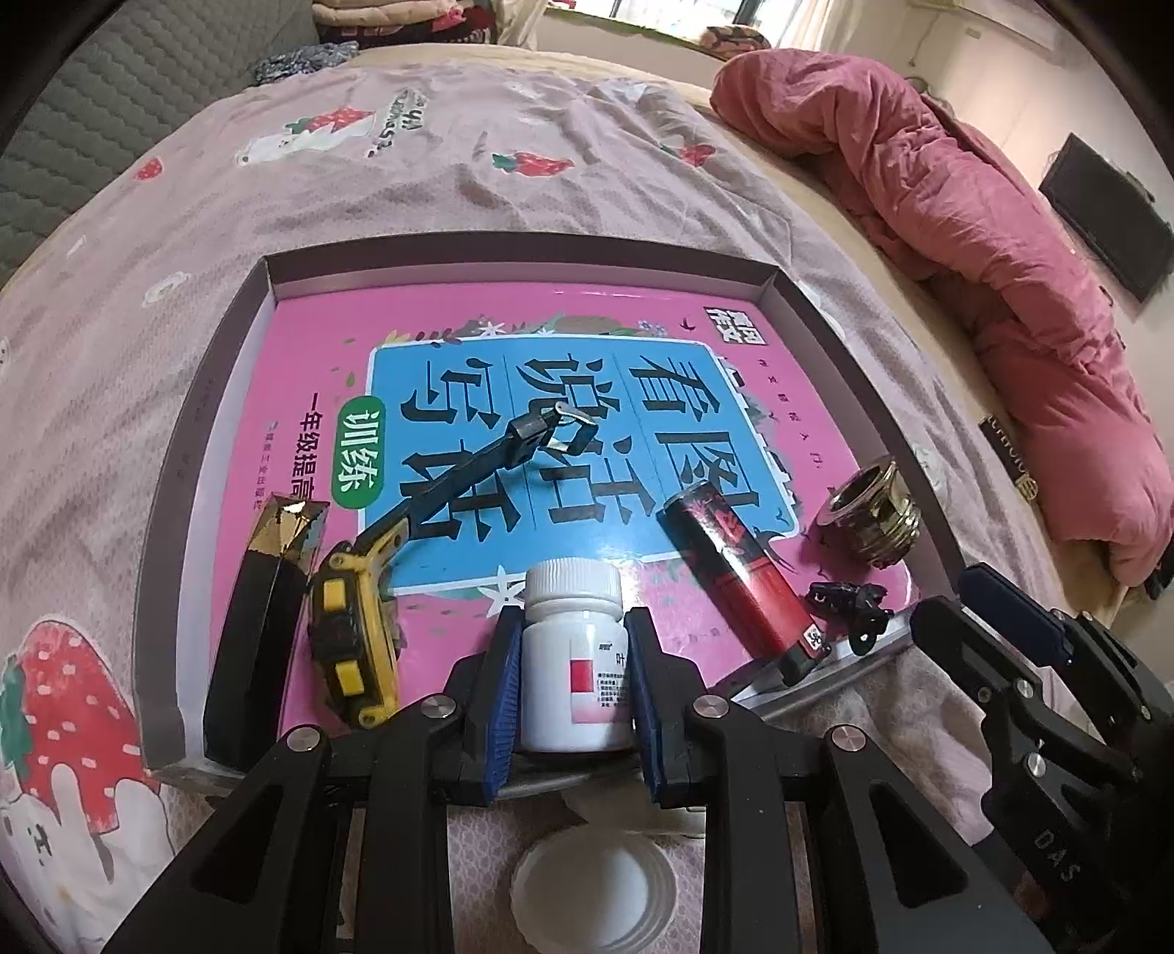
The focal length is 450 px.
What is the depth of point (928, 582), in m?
0.163
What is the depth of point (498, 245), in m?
0.200
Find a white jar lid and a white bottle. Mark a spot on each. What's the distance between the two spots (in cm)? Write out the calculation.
White jar lid: at (569, 577), depth ≈ 11.2 cm
White bottle: at (572, 641), depth ≈ 10.1 cm
Gap across the image ≈ 1.3 cm
Depth gap = 11.2 - 10.1 = 1.1 cm
Straight-line distance = sqrt(gap across the image^2 + depth gap^2) = sqrt(1.3^2 + 1.1^2) = 1.7 cm
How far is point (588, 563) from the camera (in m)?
0.116
